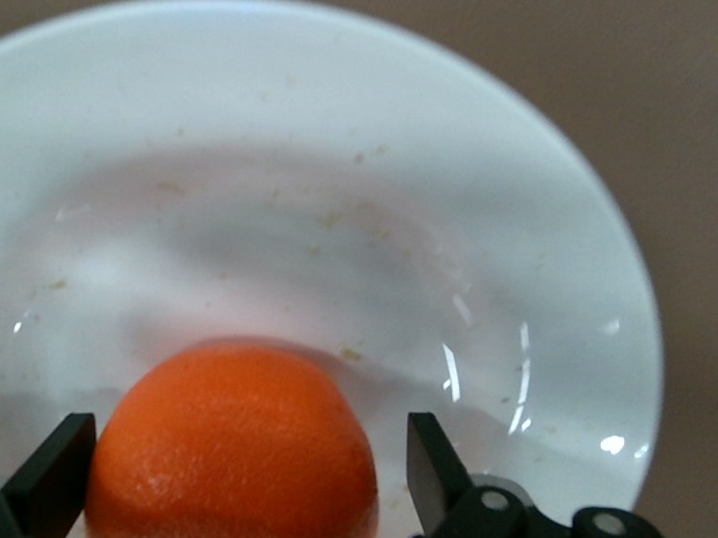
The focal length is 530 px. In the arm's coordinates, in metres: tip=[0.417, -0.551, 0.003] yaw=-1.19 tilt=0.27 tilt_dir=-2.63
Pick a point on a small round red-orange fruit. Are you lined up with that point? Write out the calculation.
Small round red-orange fruit: pixel (232, 443)
Going straight down, the gripper lands at: (253, 419)
Offset right in the image ≈ -0.003 m
Offset up in the image ≈ 0.027 m (measured in the arm's xy plane; from this camera angle, the point appears below the landing spot)
Image right, in the arm's axes = (cos(yaw), sin(yaw)) = (cos(-1.19), sin(-1.19)) = (0.372, -0.928)
Image up, in the arm's axes = (-sin(yaw), cos(yaw)) = (0.928, 0.372)
Move = offset right × image right + offset up × image up = -0.003 × (0.372, -0.928) + 0.027 × (0.928, 0.372) = (0.024, 0.013) m
Target = tip + move = (0.417, -0.551) + (0.024, 0.013) = (0.441, -0.538) m
Length of the move = √(0.024² + 0.013²) = 0.027 m
Lined up (within 0.02 m)? 0.027 ≥ 0.02, so no
